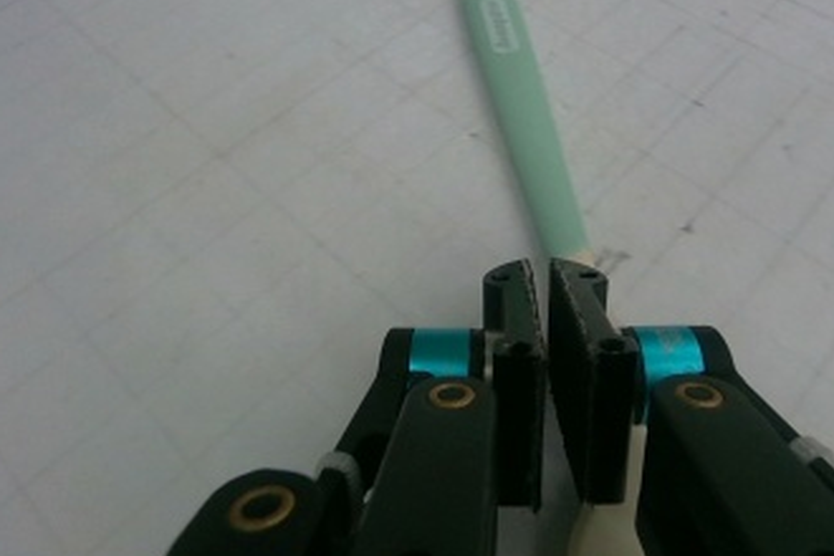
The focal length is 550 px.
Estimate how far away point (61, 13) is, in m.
0.16
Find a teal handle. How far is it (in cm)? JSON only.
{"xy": [504, 51], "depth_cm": 15.5}
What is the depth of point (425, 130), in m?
0.14
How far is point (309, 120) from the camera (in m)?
0.14
